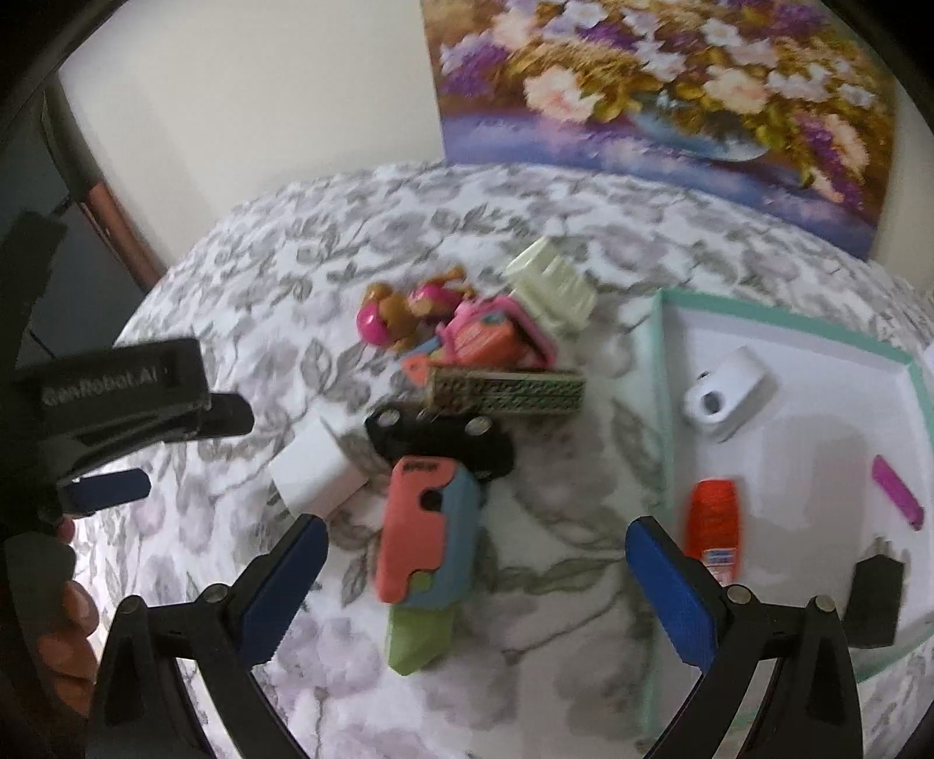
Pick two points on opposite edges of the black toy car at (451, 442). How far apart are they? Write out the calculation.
True size ≈ 7.3 cm
Opposite edges: (364, 427), (515, 454)
Size in the image = √((515 − 364)² + (454 − 427)²) = 153 px
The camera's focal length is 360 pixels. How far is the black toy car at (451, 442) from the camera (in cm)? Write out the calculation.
Depth = focal length × true size ÷ size in the image = 360 × 7.3 ÷ 153 = 17.2 cm
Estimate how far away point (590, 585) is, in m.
0.142
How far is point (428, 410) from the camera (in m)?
0.163
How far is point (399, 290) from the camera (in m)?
0.249
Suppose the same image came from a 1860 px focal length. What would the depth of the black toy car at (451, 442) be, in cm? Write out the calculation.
Depth = focal length × true size ÷ size in the image = 1860 × 7.3 ÷ 153 = 88.7 cm
